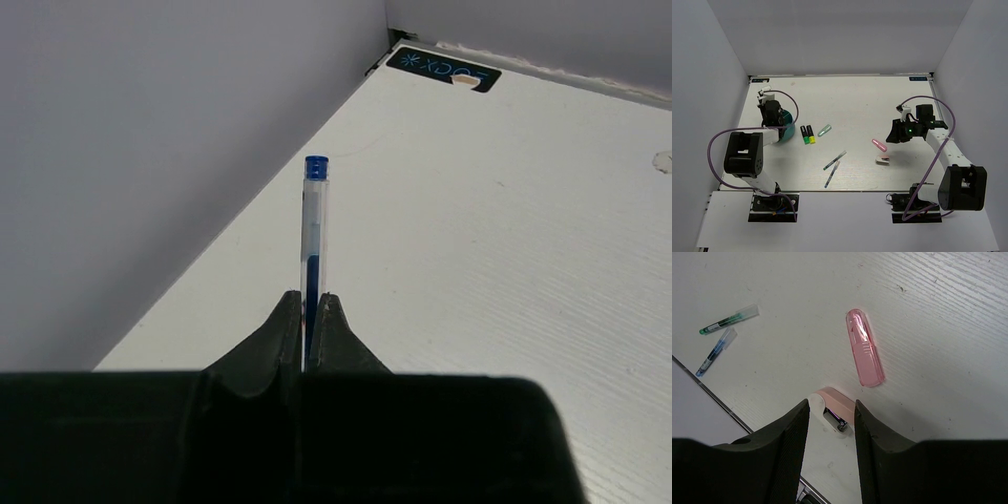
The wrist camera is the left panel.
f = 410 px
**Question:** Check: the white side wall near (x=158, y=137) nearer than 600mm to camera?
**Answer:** yes

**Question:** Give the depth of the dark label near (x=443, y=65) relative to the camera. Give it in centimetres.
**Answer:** 40.7

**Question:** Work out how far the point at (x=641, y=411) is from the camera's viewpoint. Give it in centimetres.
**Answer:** 22.4

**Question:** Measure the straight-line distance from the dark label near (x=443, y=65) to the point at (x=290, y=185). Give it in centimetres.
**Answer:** 20.0

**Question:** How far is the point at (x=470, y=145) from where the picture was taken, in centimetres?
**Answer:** 34.7

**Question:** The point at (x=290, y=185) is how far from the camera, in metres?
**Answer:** 0.363

